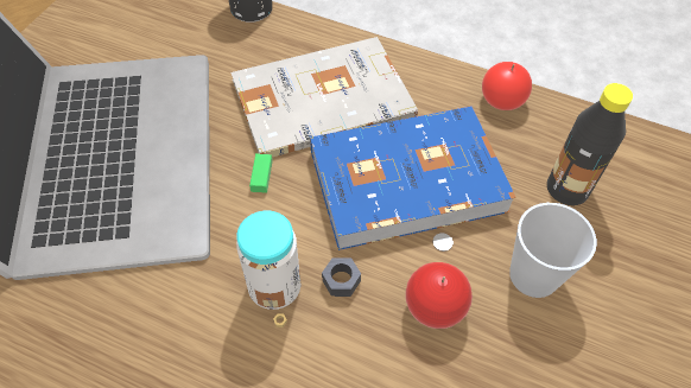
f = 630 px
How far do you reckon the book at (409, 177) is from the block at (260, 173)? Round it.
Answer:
I'd say 19 cm.
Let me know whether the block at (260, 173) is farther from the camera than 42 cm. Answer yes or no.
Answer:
Yes
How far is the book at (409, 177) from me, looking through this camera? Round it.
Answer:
Close to 77 cm.
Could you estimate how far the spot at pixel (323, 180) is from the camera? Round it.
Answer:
It's roughly 77 cm from the lens.
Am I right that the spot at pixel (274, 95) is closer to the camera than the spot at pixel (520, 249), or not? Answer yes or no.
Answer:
No
